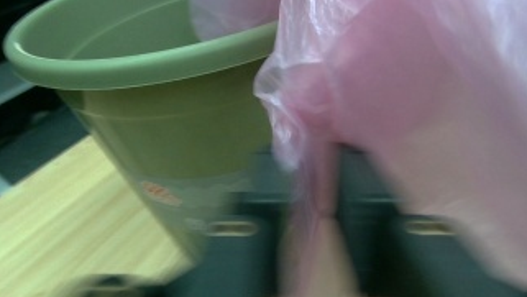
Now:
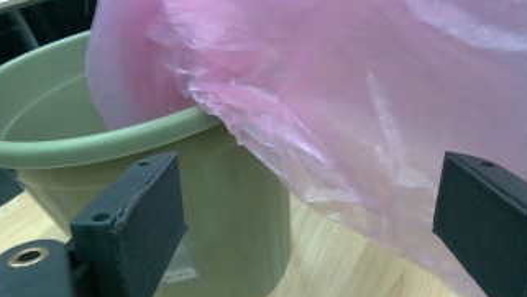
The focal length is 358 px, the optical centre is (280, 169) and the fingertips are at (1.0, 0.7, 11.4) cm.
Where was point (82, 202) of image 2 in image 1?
[150, 136]
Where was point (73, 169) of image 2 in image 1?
[144, 94]
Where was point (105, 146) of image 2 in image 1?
[195, 59]
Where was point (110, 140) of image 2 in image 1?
[204, 50]
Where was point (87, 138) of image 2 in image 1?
[175, 50]
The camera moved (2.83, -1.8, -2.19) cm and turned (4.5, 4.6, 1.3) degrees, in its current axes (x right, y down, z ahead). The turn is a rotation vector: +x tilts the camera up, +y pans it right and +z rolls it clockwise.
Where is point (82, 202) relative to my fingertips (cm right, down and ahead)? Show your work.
In image 1: (150, 136)
Lens distortion: small
Corrected for the turn = (150, 136) rotated by (-4.5, -4.6, -1.3) degrees = (117, 167)
Shift in x = 117 − 82 = 35 px
Pixels from centre = 117 − 280 = -163 px
Depth = (focal length × move right − pixels from centre × move ahead) / shift = (358 × 2.83 − (-163) × (-2.19)) / 35 = (1013.14 − 356.97) / 35 = 656.17 / 35 = 18.7 cm
Right of the camera = (x − centre x) × depth / focal length = (82 − 280) × 18.7 / 358 = -10.3 cm
Down from the camera = (y − centre y) × depth / focal length = (202 − 169) × 18.7 / 358 = 1.7 cm
Offset = (right, down, depth) − fingertips = (-10.3, 1.7, 18.7) − (1.0, 0.7, 11.4) = (-11.3, 1.0, 7.3) cm
Would the fingertips close on that exact spot? no
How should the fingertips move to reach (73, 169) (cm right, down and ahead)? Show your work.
In image 1: (144, 94)
Lens distortion: small
Corrected for the turn = (144, 94) rotated by (-4.5, -4.6, -1.3) degrees = (111, 124)
Shift in y = 124 − 169 = -45 px
Pixels from centre = 124 − 169 = -45 px
Depth = (focal length × move down − pixels from centre × move ahead) / shift = (358 × (-1.8) − (-45) × (-2.19)) / (-45) = (-644.4 − 98.55) / (-45) = -742.95 / (-45) = 16.5 cm
Right of the camera ≈ -9.7 cm
Down from the camera ≈ 0.0 cm
Offset = (right, down, depth) − fingertips = (-9.7, 0.0, 16.5) − (1.0, 0.7, 11.4) = (-10.7, -0.7, 5.1) cm
Would the fingertips close on that exact spot? no
